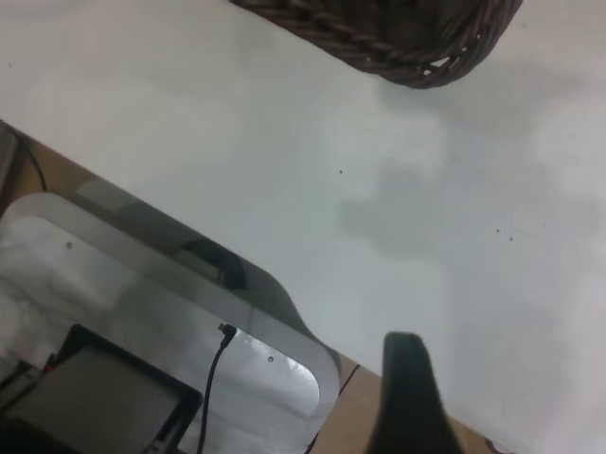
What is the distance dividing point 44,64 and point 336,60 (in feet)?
0.64

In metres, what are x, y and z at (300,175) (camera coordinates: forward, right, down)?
(0.375, 0.002, -0.037)

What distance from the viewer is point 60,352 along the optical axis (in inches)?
29.82

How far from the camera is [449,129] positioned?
356 mm

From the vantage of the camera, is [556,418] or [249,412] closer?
[556,418]

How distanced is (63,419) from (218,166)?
14.86 inches

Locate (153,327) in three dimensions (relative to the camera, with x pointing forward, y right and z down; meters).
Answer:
(0.757, -0.189, 0.126)

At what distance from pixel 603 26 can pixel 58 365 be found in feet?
2.10

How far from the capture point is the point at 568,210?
0.36 metres

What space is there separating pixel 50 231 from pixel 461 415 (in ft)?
1.89

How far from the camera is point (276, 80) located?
36.5cm

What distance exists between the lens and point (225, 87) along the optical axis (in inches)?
14.58

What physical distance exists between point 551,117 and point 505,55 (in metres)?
0.05

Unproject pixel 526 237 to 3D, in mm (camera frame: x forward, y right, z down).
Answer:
(363, 143, 4)

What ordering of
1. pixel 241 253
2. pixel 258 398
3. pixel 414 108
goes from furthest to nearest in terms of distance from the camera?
pixel 258 398
pixel 241 253
pixel 414 108

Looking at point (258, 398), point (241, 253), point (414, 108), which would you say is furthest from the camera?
point (258, 398)

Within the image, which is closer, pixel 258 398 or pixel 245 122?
pixel 245 122

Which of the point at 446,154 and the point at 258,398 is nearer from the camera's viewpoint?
the point at 446,154

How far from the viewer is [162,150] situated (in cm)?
38.5

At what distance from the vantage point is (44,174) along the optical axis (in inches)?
50.37

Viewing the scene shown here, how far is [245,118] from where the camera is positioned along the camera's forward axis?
373 mm

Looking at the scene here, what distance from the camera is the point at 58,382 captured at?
0.66 m

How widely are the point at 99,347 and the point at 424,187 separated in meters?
0.55
